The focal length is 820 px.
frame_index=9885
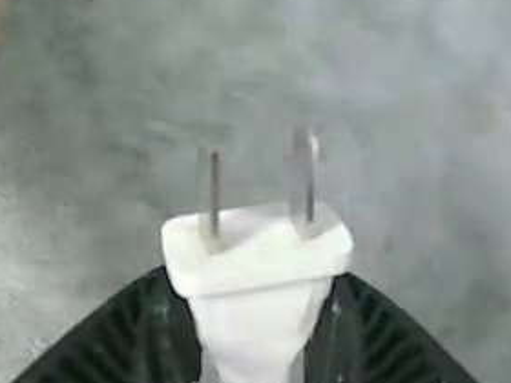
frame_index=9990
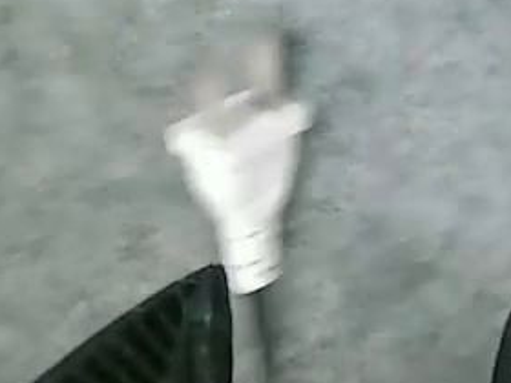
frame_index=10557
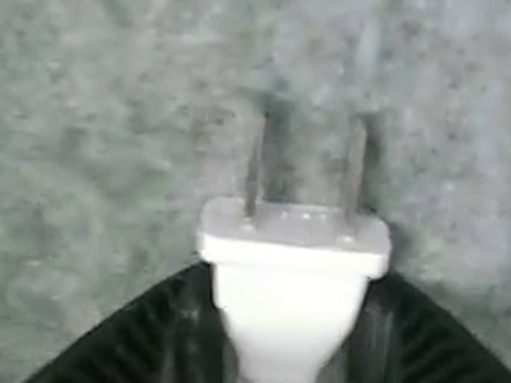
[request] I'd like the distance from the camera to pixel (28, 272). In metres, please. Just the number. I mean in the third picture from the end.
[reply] 0.224
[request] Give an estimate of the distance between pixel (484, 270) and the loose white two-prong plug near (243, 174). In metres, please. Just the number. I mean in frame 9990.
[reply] 0.055
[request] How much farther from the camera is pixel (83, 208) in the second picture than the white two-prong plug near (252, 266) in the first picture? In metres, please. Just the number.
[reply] 0.063
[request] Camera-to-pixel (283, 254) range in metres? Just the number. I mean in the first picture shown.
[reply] 0.118
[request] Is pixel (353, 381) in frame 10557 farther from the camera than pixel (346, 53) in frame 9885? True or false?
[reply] False
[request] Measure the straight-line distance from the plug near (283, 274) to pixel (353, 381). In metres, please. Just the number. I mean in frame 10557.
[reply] 0.018
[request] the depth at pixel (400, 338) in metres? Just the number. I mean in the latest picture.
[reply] 0.107
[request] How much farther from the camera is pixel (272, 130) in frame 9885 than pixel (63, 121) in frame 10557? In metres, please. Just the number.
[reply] 0.066
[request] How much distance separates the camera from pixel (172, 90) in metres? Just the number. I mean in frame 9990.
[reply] 0.162
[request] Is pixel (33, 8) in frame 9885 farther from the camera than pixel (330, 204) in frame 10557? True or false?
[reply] True
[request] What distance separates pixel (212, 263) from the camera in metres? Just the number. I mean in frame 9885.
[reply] 0.118
